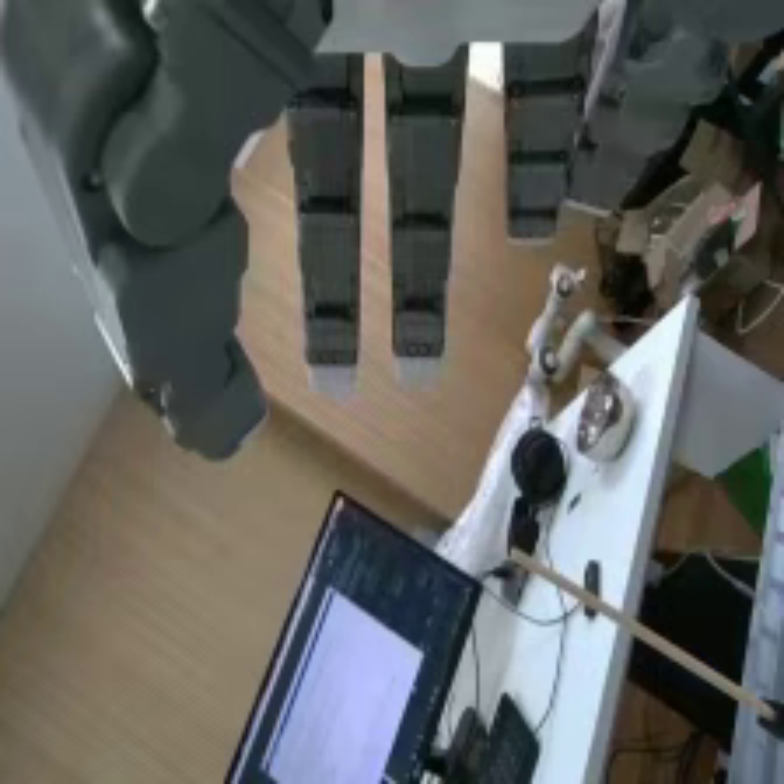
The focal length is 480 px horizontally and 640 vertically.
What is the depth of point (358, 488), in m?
2.684
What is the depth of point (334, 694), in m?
0.907
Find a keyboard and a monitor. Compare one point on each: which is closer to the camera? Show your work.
Keyboard: at (509, 754), depth ≈ 70.9 cm
Monitor: at (362, 666), depth ≈ 91.3 cm
Depths: 70.9 < 91.3
Closer: keyboard
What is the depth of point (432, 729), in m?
0.874
